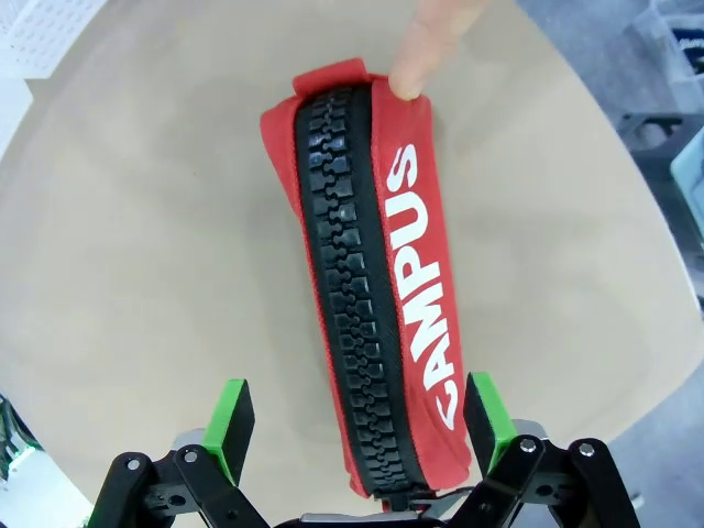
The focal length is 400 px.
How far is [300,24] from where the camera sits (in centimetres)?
20.6

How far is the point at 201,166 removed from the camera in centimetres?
23.2

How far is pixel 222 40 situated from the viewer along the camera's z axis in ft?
0.698

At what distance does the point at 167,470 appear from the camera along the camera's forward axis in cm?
8.9

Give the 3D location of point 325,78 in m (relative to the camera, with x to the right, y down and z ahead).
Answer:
(-0.011, -0.075, 0.143)

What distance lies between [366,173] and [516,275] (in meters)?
0.135

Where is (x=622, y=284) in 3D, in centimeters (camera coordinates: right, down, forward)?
(17.0, 0.8, 21.3)

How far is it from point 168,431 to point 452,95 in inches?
12.47

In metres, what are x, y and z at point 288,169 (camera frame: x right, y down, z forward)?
(-0.023, -0.036, 0.139)

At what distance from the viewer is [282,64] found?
21.2cm

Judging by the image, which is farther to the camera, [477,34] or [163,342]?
[163,342]

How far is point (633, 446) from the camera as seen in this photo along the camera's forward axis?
1.170 metres

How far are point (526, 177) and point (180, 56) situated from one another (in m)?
0.228

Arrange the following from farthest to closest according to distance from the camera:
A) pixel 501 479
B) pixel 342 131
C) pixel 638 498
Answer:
pixel 638 498
pixel 342 131
pixel 501 479

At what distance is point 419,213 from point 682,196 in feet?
2.626

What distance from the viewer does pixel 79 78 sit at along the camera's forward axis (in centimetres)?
22.9

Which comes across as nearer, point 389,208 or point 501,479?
point 501,479

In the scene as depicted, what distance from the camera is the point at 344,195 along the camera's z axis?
0.127 metres

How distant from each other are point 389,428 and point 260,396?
14.5cm

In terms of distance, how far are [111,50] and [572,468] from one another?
342mm

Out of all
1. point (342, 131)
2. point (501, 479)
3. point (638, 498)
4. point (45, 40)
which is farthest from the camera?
point (638, 498)

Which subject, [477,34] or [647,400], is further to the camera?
[647,400]

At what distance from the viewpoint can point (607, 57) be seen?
0.931m
